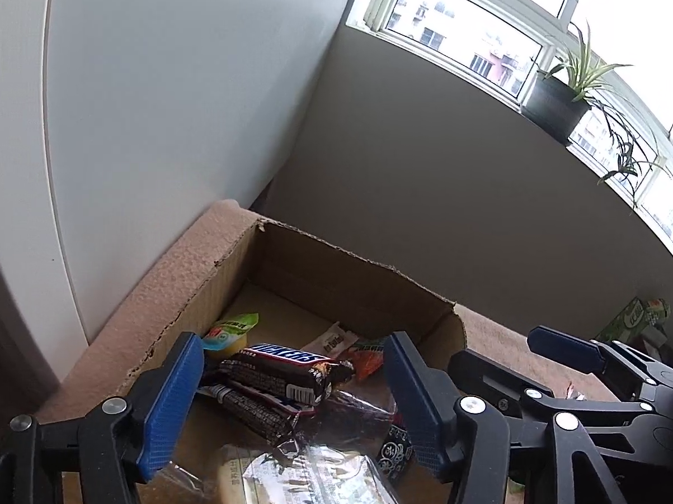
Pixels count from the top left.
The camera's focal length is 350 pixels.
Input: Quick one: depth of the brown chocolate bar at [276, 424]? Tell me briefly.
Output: 15.1 cm.
